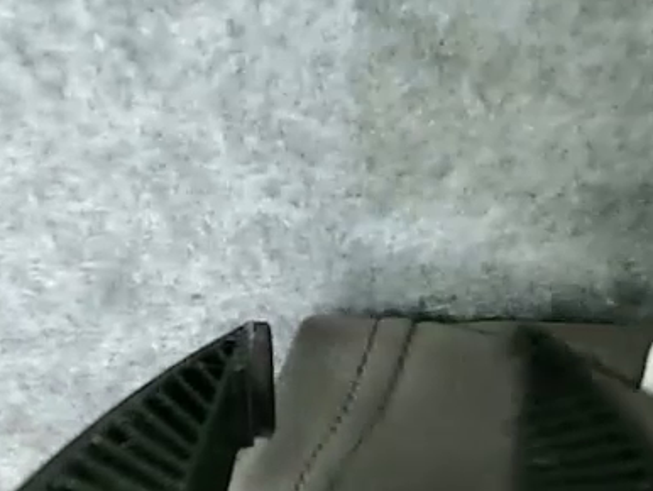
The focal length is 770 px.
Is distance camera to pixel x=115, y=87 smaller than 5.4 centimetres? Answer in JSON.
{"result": false}
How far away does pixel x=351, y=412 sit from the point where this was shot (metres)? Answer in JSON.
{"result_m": 0.149}
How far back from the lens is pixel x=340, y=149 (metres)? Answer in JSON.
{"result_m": 0.138}
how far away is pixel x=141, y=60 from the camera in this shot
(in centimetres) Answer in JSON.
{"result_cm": 12.9}
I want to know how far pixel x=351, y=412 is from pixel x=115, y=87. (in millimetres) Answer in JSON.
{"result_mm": 74}
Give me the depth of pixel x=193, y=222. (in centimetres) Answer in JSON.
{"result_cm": 14.6}
